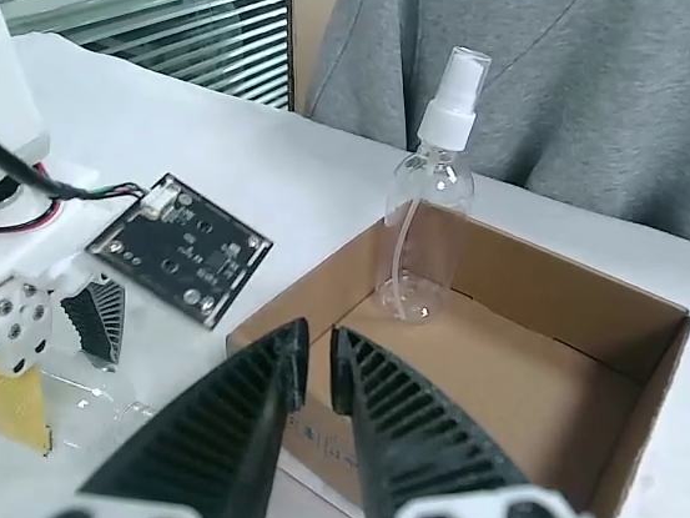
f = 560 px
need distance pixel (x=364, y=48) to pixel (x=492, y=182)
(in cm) 17.4 cm
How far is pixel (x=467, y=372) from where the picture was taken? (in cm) 31.7 cm
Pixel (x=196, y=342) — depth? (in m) 0.318 m
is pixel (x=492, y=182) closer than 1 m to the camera yep
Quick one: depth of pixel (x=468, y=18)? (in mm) 468 mm
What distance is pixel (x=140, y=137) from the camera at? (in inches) 20.2 in
